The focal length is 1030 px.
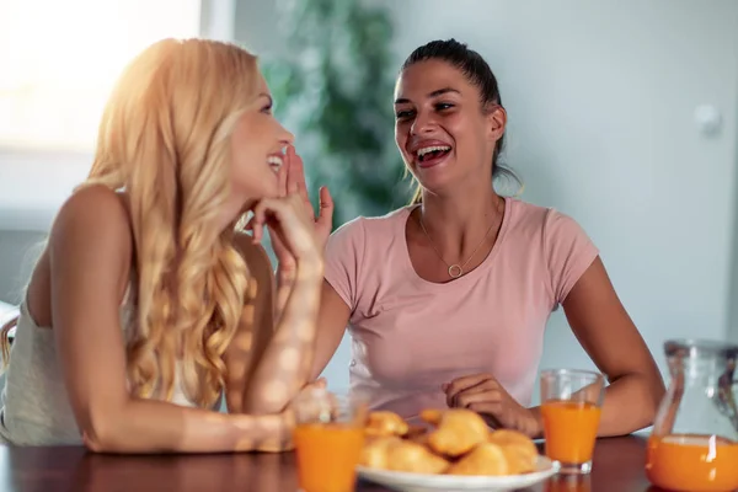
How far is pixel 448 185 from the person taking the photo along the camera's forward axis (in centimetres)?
211

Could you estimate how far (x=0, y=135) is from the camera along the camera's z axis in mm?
3465

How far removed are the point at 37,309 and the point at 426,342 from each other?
2.53 ft

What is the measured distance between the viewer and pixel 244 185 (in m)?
1.63

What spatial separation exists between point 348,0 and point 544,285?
1.90 m

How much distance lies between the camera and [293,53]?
12.3ft

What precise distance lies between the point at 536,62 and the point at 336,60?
72 centimetres

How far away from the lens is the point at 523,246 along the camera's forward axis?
2.10 metres

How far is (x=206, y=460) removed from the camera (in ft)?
4.25

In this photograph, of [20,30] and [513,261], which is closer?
[513,261]

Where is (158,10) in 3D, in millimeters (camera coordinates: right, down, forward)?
(-736, -822, 3609)

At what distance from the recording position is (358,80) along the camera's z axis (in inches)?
144

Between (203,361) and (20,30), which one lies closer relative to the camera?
(203,361)

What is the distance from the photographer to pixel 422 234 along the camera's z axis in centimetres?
219

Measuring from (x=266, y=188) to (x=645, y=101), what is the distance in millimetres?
2263

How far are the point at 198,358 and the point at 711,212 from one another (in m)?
2.39

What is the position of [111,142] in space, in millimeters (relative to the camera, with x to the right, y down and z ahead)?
(-393, -159, 1579)

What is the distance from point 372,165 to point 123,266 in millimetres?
2305

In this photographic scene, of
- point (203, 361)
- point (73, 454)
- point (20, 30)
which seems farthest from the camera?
point (20, 30)

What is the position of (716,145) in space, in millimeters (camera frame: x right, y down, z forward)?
(1175, -339, 3500)

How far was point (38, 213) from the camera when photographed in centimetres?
341

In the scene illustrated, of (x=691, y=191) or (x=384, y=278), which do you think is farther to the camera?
(x=691, y=191)

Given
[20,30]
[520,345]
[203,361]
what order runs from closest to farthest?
1. [203,361]
2. [520,345]
3. [20,30]
